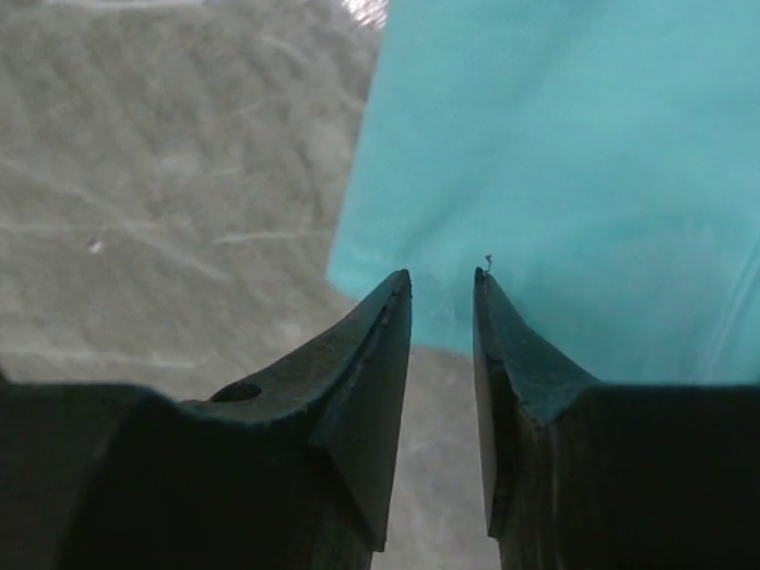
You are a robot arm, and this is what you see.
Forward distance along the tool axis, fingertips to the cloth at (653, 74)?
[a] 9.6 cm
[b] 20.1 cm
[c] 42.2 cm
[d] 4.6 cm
d
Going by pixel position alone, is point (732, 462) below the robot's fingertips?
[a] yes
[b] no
a
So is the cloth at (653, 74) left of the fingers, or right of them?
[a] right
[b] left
a
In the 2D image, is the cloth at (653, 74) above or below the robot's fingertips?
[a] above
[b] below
a
